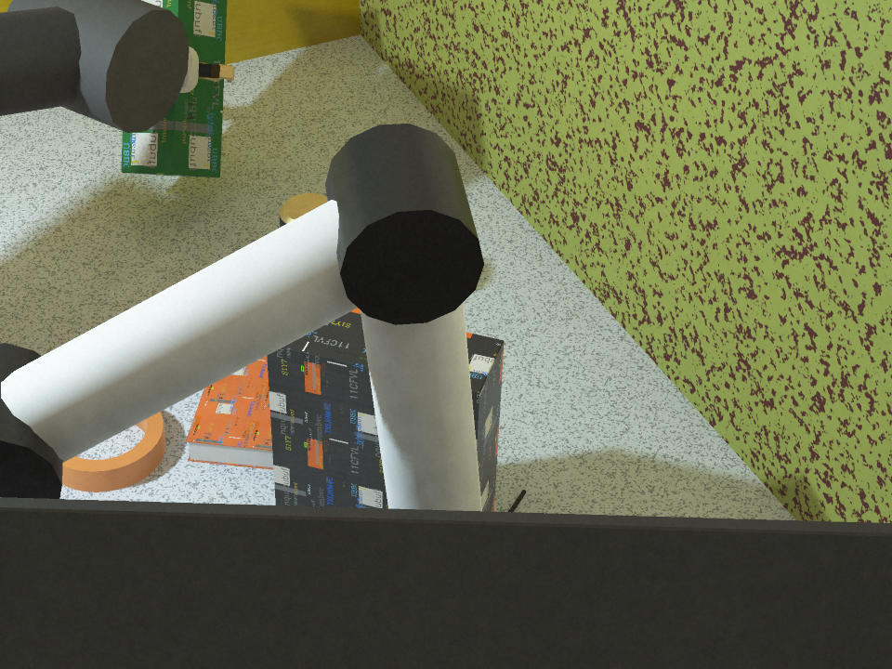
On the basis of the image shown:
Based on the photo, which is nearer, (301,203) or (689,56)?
(689,56)

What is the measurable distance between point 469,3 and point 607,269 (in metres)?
0.323

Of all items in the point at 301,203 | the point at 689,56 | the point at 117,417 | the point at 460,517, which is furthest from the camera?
the point at 301,203

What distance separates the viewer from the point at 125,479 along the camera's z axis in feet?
4.595

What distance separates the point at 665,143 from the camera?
1.420 m

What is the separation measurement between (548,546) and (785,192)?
61.9 centimetres

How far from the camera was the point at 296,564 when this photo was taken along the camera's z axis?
29.25 inches

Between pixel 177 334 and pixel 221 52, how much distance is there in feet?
2.681

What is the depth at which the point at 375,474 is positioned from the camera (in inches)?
50.22

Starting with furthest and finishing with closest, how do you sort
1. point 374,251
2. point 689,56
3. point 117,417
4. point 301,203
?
point 301,203
point 689,56
point 117,417
point 374,251

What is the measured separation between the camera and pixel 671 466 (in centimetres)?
144.0

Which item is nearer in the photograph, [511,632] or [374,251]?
[511,632]

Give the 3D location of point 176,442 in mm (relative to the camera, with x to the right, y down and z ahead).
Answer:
(-232, 93, 1449)

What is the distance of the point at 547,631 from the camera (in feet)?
2.521

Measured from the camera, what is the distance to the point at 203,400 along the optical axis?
4.777ft

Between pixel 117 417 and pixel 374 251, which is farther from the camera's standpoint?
pixel 117 417

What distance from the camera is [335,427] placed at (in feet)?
4.129

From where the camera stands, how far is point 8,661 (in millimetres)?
789

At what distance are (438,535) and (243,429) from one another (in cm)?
71.9

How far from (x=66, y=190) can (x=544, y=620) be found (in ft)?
3.615

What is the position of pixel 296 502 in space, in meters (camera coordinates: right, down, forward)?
(-0.117, 0.132, 1.323)

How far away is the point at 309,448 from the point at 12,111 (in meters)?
0.381

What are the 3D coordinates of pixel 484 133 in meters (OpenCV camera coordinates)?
(0.040, -0.209, 1.750)
